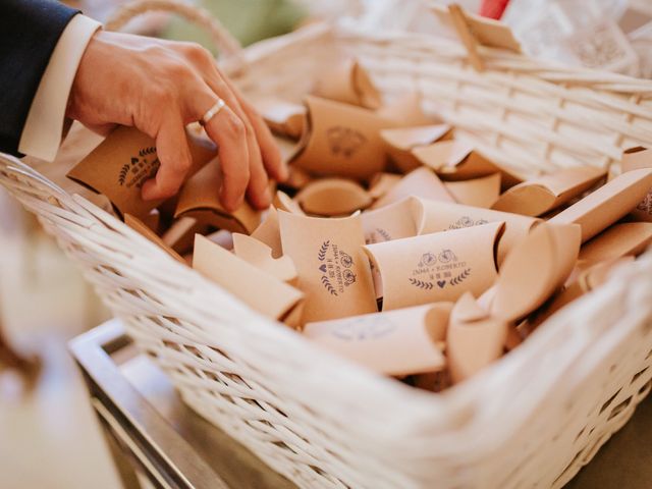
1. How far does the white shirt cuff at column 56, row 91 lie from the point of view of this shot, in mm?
Estimated at 391 mm.
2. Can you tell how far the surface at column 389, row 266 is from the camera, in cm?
It's 36.9 cm away.
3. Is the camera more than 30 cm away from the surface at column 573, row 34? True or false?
true
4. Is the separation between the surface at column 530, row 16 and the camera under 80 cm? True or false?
true
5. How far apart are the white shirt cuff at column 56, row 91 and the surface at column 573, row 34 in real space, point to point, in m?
0.325 m or so.
